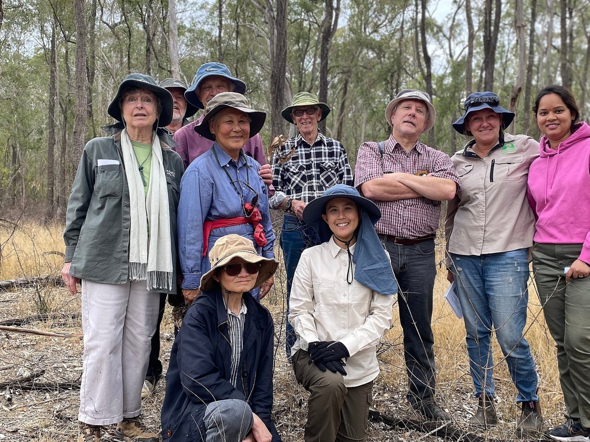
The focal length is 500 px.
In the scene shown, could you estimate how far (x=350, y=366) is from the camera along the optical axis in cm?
283

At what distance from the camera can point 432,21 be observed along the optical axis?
77.5 ft

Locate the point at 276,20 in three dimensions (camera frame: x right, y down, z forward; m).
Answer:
(-0.40, -4.46, 11.21)

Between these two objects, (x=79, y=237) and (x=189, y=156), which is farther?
(x=189, y=156)

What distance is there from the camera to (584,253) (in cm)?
279

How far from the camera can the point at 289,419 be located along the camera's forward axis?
3.37 metres

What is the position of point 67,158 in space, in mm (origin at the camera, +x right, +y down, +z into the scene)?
(-11703, -3211, 26468)

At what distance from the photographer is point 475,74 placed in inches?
1021

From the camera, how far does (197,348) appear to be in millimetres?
2521

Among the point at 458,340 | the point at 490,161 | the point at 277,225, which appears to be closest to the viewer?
the point at 490,161

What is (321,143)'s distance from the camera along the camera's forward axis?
11.9 feet

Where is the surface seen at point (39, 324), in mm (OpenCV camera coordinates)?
(-2624, 1068, 5291)

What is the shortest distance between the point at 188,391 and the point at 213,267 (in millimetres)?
627

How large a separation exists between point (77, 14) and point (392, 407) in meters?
9.72

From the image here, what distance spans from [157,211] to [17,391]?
195cm

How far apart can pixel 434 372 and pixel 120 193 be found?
7.55 feet

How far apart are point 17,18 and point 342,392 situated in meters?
21.6

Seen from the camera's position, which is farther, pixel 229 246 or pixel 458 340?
pixel 458 340

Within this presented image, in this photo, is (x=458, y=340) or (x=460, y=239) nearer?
(x=460, y=239)

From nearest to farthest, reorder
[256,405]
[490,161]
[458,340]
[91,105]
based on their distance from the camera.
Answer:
[256,405] → [490,161] → [458,340] → [91,105]

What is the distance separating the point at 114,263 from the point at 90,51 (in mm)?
21271

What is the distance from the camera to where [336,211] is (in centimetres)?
299

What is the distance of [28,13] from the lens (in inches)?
765
